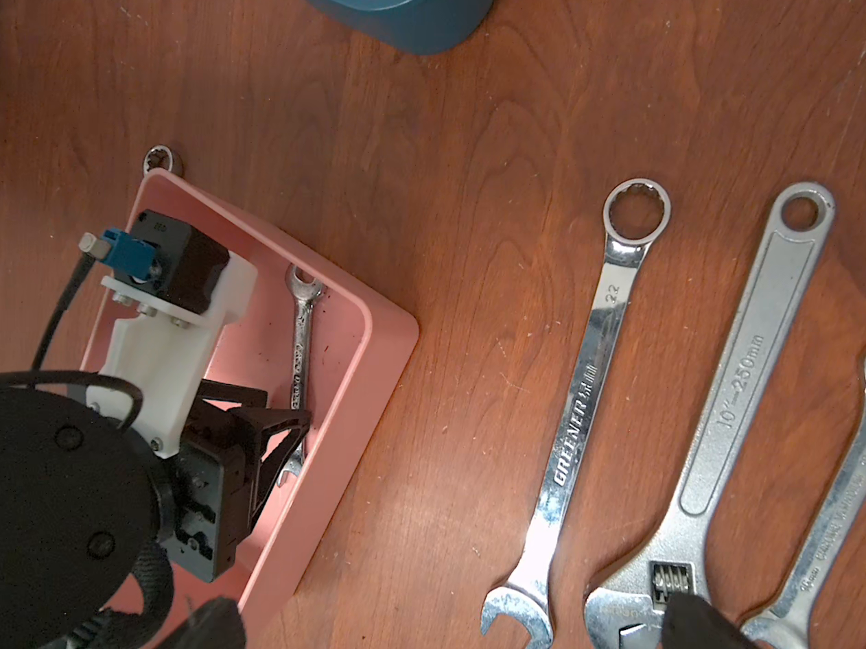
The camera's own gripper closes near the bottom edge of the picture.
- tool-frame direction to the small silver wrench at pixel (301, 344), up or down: down
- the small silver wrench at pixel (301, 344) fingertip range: 24.6 centimeters
